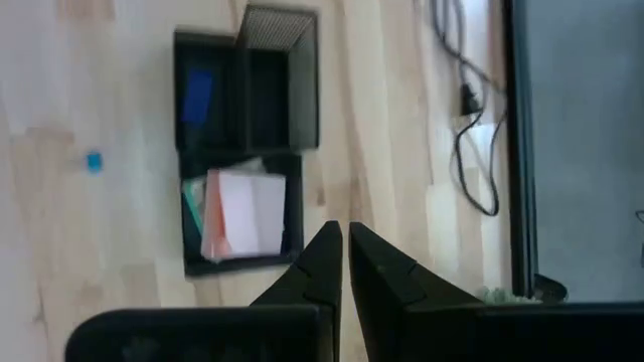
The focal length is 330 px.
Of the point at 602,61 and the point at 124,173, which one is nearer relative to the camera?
the point at 124,173

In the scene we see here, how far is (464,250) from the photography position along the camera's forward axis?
17.19 inches

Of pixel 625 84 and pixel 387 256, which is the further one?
pixel 625 84

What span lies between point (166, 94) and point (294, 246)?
194 mm

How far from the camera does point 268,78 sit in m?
0.326

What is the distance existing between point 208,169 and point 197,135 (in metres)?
0.037

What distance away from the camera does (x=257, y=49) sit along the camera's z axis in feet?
1.044

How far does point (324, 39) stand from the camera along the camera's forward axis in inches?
13.75

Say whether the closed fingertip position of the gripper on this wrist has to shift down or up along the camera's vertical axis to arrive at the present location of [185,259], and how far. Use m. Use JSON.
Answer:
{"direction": "down", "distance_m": 0.057}

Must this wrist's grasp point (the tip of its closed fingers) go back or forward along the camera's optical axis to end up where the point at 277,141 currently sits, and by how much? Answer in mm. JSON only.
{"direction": "forward", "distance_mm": 223}

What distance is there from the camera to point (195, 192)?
0.299 meters

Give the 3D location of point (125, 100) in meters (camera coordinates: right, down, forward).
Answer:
(-0.173, -0.072, 0.289)

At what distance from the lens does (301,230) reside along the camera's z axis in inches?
13.77

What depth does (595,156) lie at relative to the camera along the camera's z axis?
1442 millimetres

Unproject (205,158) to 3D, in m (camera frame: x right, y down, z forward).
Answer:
(-0.108, -0.021, 0.308)

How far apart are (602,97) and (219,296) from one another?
1.798 meters

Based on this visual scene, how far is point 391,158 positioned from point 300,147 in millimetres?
147

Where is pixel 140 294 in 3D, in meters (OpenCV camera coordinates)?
(-0.167, 0.105, 0.302)

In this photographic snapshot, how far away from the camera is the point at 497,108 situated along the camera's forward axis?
0.437 meters

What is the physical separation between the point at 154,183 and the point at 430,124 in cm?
31.3

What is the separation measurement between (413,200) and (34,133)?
378mm

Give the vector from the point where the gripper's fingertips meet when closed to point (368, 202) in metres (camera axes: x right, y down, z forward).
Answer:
(0.045, 0.006, 0.271)

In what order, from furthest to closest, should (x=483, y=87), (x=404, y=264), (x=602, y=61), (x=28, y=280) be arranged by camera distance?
(x=602, y=61)
(x=483, y=87)
(x=28, y=280)
(x=404, y=264)

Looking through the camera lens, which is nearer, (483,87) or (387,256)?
(387,256)

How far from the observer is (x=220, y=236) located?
0.286 m

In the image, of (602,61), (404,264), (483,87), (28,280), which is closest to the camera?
(404,264)

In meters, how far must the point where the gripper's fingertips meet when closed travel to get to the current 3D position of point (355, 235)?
0.012
